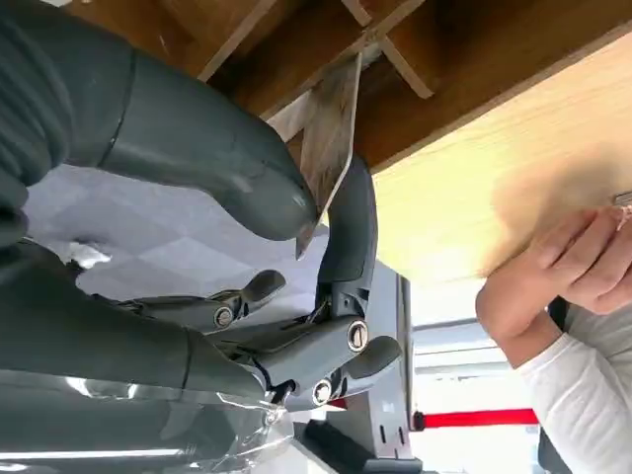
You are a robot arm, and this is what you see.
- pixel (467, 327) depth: 3.74 m
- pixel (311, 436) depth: 1.20 m
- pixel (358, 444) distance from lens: 1.15 m
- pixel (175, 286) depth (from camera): 2.93 m
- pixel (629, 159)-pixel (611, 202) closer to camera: pixel (629, 159)
